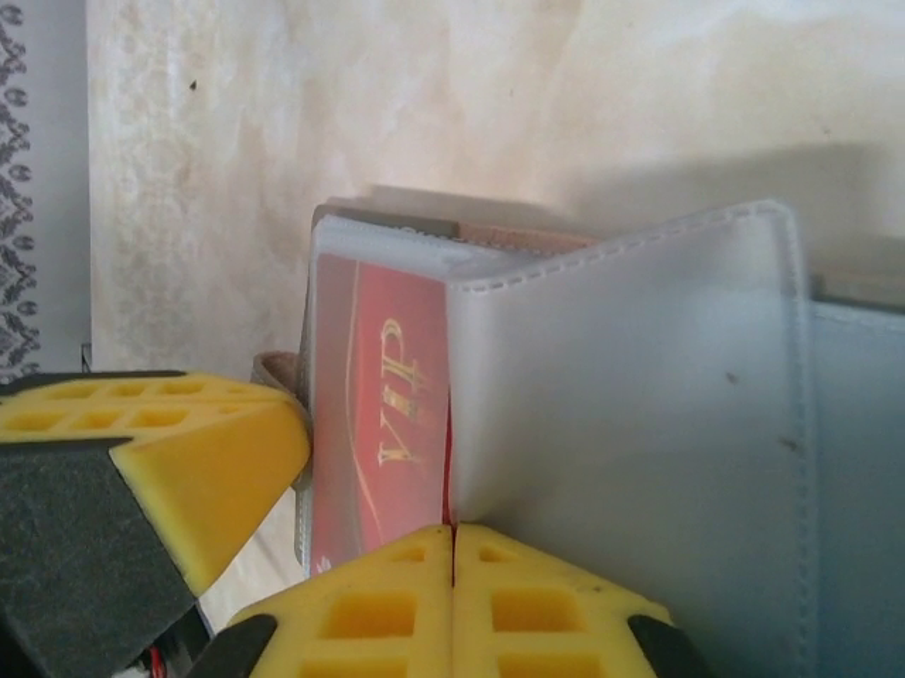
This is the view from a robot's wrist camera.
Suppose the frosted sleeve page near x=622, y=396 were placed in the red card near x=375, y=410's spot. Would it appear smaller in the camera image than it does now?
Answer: yes
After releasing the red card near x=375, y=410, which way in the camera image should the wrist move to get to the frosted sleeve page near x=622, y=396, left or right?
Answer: right
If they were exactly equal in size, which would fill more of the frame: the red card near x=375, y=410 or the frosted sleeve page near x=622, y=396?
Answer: the frosted sleeve page
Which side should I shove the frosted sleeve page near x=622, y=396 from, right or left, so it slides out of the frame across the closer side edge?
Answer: left
